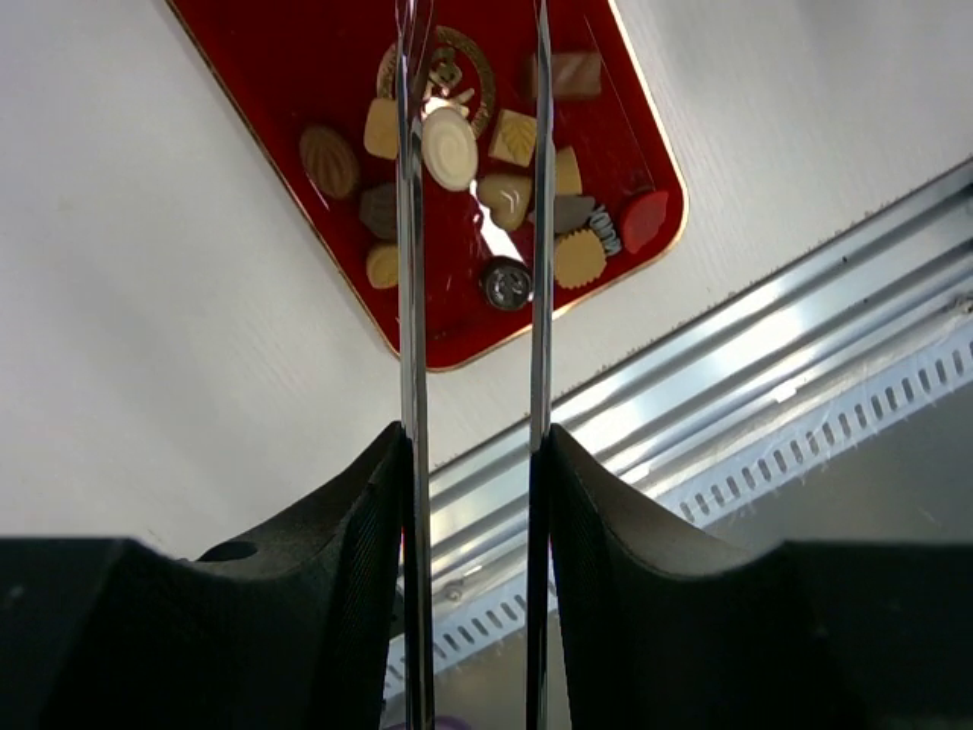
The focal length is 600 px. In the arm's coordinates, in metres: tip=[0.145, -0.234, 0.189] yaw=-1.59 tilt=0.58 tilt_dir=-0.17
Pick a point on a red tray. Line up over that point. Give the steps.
Red tray: at (295, 61)
Spot straight below the gripper: (445, 303)
Gap right in the image ≈ -0.067 m
Gap up in the image ≈ 0.114 m
Image right, in the arm's axes = (cos(yaw), sin(yaw)) = (cos(-1.59), sin(-1.59)) = (-0.019, -1.000)
Image up, in the arm's axes = (-sin(yaw), cos(yaw)) = (1.000, -0.019)
Move = gap right × image right + gap up × image up = -0.067 × (-0.019, -1.000) + 0.114 × (1.000, -0.019) = (0.115, 0.065) m
Target = tip + move = (0.145, -0.234) + (0.115, 0.065) = (0.260, -0.169) m
Length of the move = √(0.115² + 0.065²) = 0.132 m
Lined up before moving (within 0.02 m)? 0.132 ≥ 0.02, so no
